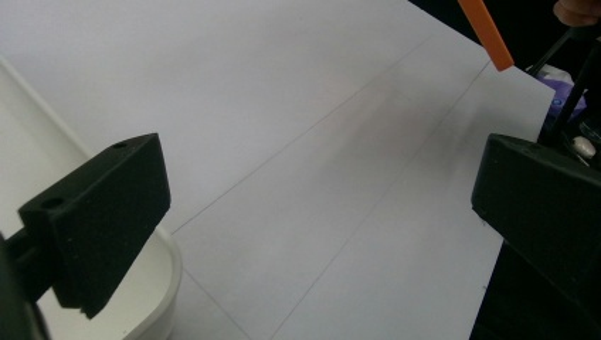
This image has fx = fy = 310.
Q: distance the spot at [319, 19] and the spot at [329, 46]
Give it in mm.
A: Roughly 59 millimetres
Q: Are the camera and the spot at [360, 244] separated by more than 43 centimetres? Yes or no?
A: No
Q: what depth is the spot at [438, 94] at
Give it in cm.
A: Roughly 39.1 centimetres
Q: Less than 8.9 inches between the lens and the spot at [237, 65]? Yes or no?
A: No
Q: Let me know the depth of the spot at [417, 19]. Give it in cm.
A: Roughly 50.3 centimetres
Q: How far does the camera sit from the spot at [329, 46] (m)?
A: Roughly 0.385 metres
